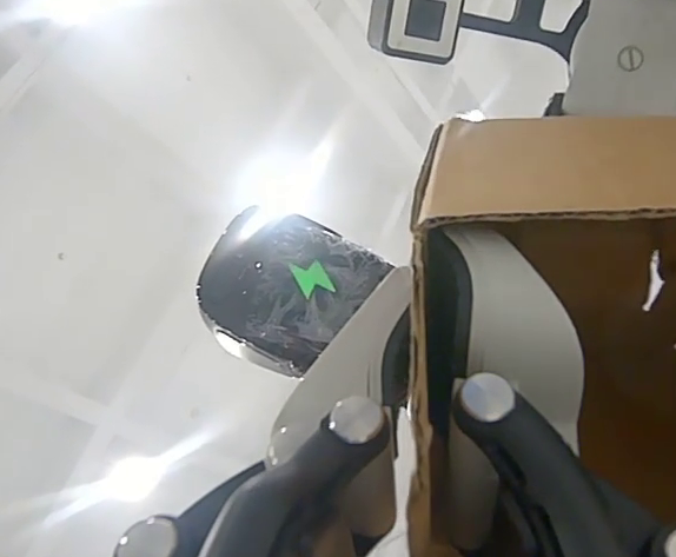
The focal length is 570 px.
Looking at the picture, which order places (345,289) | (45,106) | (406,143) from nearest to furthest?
(345,289) → (45,106) → (406,143)

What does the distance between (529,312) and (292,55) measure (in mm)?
3965

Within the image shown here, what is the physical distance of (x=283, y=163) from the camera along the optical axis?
150.91 inches

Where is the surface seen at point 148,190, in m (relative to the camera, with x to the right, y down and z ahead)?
(-1.094, -0.542, 3.434)

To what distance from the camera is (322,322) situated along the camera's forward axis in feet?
1.797

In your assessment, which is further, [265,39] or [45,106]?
[265,39]

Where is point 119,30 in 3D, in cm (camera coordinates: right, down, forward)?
(-121.3, -141.2, 319.8)

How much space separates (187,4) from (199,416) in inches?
101.37

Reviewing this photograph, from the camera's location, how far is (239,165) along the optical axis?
3694 millimetres

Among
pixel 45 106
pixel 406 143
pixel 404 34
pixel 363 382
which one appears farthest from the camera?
pixel 406 143

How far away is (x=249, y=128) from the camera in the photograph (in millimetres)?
3684

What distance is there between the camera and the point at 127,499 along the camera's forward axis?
371.5 cm

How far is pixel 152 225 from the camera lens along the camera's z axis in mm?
3483

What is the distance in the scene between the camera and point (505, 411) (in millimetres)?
81

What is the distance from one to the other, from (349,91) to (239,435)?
2.523 m

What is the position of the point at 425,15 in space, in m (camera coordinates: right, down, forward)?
(0.039, -0.113, 0.231)

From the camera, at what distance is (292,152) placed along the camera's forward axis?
3.854 metres

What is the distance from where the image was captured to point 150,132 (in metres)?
3.383

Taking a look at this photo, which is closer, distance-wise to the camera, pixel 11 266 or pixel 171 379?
pixel 11 266

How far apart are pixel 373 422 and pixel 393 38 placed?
0.645 feet

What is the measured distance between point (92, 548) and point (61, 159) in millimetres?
2390

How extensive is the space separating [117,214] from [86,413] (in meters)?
1.203

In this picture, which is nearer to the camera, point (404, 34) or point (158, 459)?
point (404, 34)
